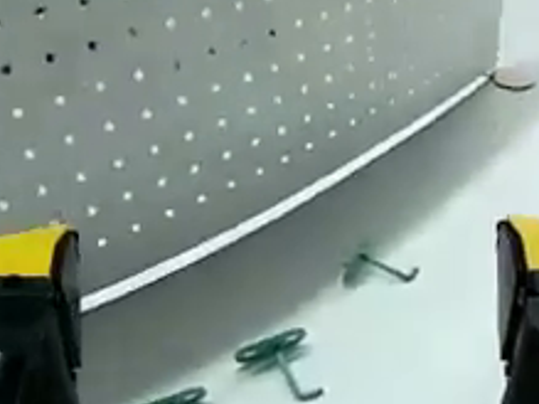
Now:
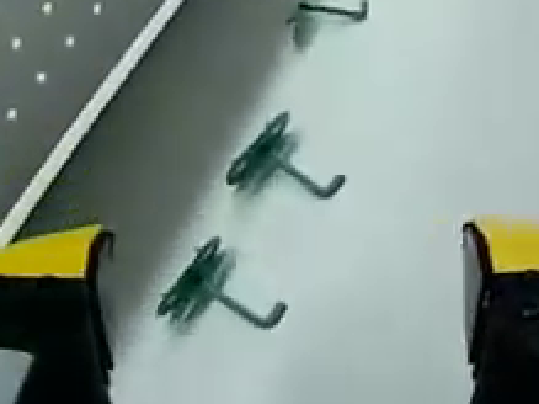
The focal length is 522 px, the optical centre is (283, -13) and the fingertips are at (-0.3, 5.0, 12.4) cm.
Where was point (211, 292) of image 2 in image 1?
out of view
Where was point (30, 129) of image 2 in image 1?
[109, 260]
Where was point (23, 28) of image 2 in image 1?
[137, 188]
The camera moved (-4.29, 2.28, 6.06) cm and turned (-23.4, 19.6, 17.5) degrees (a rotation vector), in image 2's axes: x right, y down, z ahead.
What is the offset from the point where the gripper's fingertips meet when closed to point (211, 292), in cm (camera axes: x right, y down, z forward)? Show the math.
Match in image 1: out of view, so can't triangulate
Depth ≈ 19.5 cm
Right of the camera ≈ -3.1 cm
Down from the camera ≈ 13.1 cm
Offset = (right, down, depth) - fingertips = (-3.1, 13.1, 19.5) - (-0.3, 5.0, 12.4) = (-2.8, 8.1, 7.1) cm
If I closed now, would that point be between the fingertips? no
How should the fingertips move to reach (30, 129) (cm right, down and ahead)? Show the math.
Match in image 1: (109, 260)
Lens distortion: too large to triangulate
Depth ≈ 24.2 cm
Right of the camera ≈ -13.1 cm
Down from the camera ≈ 7.4 cm
Offset = (right, down, depth) - fingertips = (-13.1, 7.4, 24.2) - (-0.3, 5.0, 12.4) = (-12.8, 2.4, 11.8) cm
If I closed now, would that point be between the fingertips? no
